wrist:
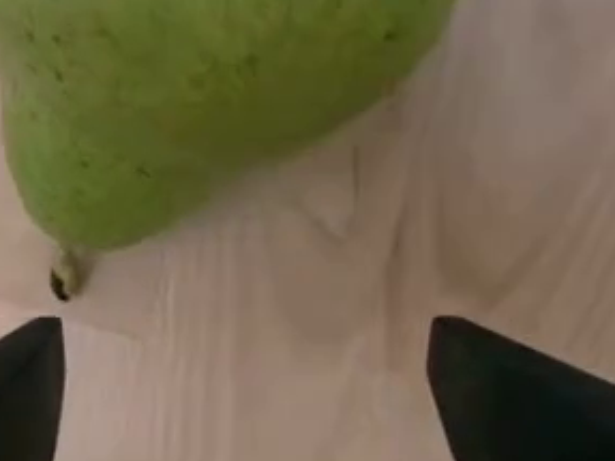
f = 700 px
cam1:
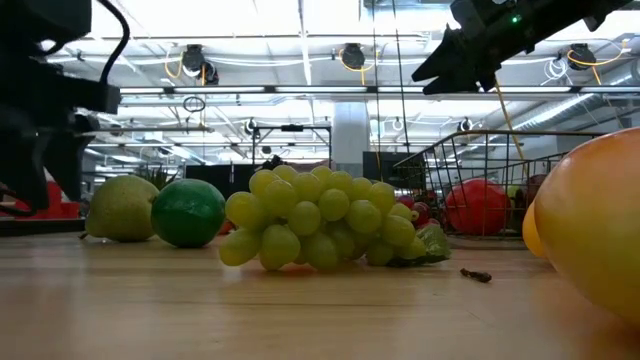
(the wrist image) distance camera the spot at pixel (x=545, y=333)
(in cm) Approx. 14.7 cm.
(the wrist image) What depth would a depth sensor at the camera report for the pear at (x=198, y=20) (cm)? Approx. 7.9 cm.
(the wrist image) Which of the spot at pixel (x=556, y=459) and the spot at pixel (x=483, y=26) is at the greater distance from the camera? The spot at pixel (x=483, y=26).
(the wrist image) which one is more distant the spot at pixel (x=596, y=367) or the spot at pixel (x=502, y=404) The spot at pixel (x=596, y=367).
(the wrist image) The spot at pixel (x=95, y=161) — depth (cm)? Approx. 10.4 cm.
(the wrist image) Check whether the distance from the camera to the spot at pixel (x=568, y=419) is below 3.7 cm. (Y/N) N.
